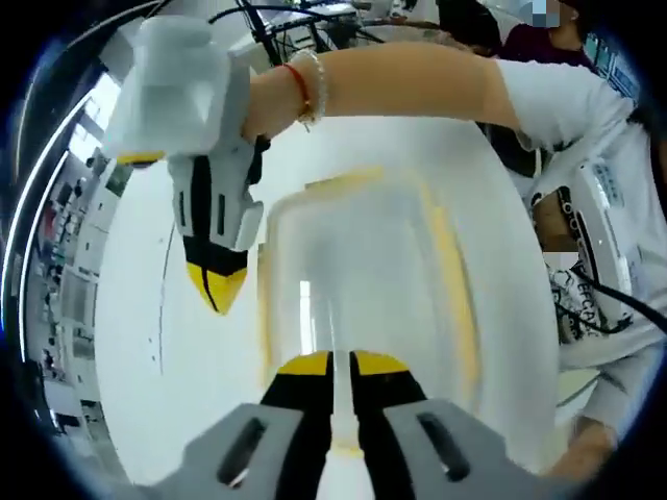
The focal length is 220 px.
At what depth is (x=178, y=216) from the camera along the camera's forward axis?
0.438 ft

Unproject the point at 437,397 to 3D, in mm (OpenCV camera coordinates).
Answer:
(94, 141, 159)

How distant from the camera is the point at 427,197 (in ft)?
0.781

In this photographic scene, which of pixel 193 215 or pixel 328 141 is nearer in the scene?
pixel 193 215

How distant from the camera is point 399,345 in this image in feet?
0.621

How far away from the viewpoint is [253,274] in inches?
10.19

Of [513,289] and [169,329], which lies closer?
[513,289]

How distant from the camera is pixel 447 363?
17.0 cm

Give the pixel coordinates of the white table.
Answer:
[137, 344]

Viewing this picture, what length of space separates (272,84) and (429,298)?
221mm

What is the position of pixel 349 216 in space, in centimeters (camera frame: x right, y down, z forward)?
(1.3, -3.9, 25.5)

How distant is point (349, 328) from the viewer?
20.7cm

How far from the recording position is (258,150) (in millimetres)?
113

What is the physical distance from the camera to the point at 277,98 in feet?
0.368

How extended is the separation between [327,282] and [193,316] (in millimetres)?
214

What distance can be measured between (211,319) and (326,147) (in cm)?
30.0

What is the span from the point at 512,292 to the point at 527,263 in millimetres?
42

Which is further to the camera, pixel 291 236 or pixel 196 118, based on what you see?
pixel 291 236
